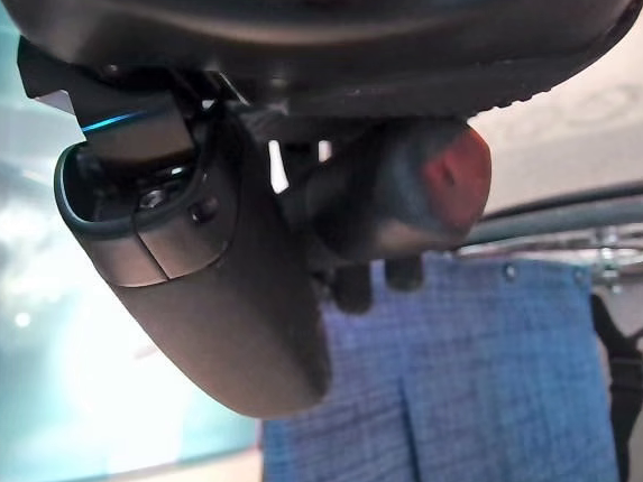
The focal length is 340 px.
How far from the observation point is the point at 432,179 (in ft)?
0.254

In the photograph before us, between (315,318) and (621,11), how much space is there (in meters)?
0.080

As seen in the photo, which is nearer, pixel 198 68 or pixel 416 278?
pixel 198 68

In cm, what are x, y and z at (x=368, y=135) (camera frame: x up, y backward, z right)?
(2.6, -8.5, 1.1)

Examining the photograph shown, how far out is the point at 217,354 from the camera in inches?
2.99

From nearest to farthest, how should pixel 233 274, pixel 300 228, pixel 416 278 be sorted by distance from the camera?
pixel 233 274 < pixel 300 228 < pixel 416 278

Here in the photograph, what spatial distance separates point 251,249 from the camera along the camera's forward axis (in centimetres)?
6.6

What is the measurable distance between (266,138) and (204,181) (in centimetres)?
3.4

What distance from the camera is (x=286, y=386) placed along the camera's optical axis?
0.088m

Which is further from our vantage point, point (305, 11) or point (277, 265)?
point (277, 265)

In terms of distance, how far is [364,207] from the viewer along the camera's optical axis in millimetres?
83

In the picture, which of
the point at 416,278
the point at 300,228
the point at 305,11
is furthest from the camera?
the point at 416,278

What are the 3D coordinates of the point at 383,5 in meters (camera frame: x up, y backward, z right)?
(0.028, -0.042, 0.007)

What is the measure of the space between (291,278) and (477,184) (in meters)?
0.050

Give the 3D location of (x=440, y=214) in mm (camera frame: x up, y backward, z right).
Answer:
(6, -78, 27)

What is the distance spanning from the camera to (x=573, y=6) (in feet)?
0.148

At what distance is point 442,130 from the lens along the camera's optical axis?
0.078 meters

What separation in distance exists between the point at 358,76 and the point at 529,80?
0.092 ft

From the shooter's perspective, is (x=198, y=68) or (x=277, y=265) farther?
(x=277, y=265)

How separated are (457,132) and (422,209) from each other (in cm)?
1.9

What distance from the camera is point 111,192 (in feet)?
0.194

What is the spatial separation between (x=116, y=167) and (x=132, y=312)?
0.028 m

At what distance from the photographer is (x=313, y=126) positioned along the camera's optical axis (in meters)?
0.087
